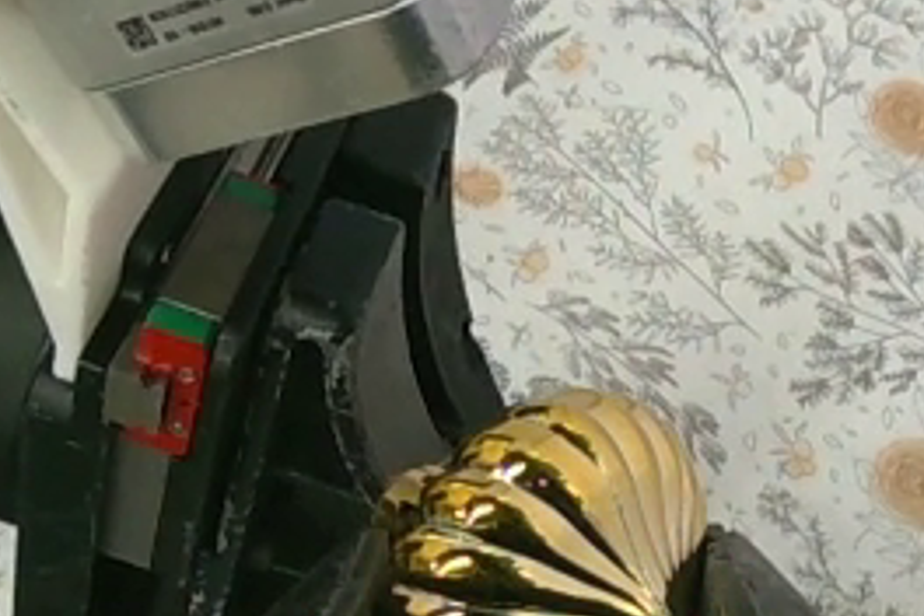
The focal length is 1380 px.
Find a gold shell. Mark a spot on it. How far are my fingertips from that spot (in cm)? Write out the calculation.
Where the fingertips would meet: pixel (536, 572), depth ≈ 14.9 cm
Gold shell: pixel (544, 551), depth ≈ 13.5 cm
Ahead = object depth - fingertip depth = 13.5 - 14.9 = -1.4 cm
Right of the fingertips ≈ 0.1 cm
Down from the fingertips ≈ -0.4 cm
Total distance = √(ahead² + right² + down²) = √((-1.4)² + 0.1² + (-0.4)²) = 1.5 cm
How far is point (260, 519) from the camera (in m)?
0.186
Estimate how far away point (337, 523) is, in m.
0.187
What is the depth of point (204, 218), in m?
0.163
